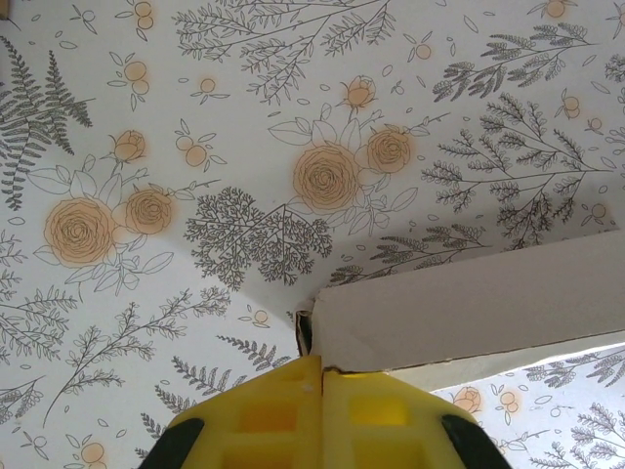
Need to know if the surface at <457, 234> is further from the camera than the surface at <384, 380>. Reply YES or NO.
YES

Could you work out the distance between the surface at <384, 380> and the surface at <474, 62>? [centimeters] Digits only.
22

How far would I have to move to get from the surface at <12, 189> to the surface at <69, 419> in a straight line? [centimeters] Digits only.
14

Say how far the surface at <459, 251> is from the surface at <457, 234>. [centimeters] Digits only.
1

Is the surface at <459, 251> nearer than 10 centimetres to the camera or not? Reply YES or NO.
NO

